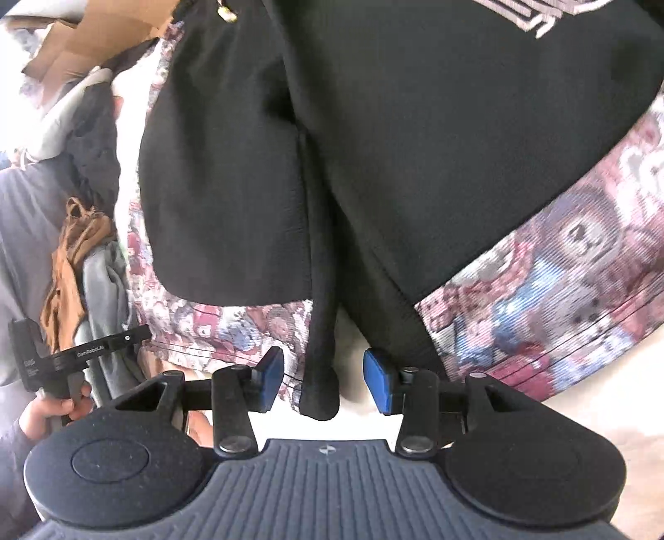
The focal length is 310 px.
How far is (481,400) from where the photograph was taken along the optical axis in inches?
2.84

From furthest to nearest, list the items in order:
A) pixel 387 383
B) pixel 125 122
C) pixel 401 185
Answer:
pixel 125 122
pixel 401 185
pixel 387 383

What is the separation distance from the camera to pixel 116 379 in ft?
1.18

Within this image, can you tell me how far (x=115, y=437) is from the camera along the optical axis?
0.05 meters

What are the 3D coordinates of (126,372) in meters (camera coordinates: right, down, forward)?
(-0.305, 0.135, 0.378)

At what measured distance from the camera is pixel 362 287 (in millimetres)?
154

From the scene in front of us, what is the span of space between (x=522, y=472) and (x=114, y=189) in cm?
61.8

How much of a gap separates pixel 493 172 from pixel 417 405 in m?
0.10

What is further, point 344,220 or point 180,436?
point 344,220

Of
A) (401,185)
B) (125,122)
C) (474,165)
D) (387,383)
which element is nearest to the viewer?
(387,383)

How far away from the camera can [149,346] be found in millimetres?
346

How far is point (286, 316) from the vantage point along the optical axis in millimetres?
185

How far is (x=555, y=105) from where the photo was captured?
0.09 metres

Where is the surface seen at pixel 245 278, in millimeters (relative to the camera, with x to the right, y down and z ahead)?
(-56, -3, 202)

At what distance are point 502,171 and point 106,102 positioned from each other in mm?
622

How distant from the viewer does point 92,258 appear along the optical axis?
38.8 centimetres

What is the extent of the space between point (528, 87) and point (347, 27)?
11.1 centimetres

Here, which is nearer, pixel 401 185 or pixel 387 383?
pixel 387 383

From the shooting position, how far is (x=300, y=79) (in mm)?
142

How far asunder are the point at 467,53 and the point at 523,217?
0.291ft

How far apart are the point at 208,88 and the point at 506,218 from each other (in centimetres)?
23.2

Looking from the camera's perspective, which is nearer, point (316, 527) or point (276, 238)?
point (316, 527)

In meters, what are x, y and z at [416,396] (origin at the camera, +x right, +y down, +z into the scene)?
(0.024, 0.031, 0.078)
